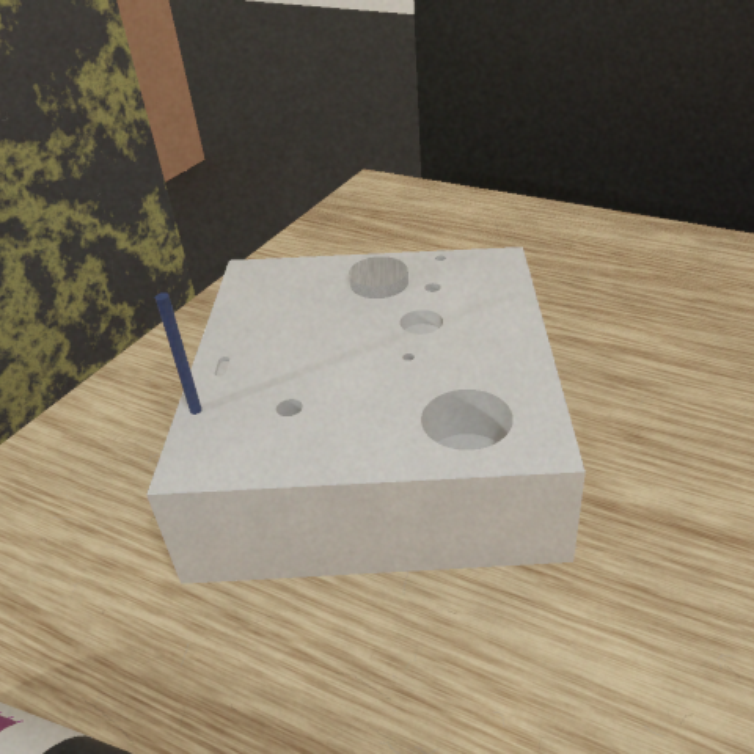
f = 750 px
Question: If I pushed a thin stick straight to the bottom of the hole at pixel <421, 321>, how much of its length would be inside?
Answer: 10 millimeters

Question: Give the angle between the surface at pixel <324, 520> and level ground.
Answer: 90°

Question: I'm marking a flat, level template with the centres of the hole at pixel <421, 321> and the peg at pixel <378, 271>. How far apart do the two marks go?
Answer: 53 millimeters

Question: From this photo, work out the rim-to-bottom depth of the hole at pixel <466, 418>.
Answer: 31 millimeters

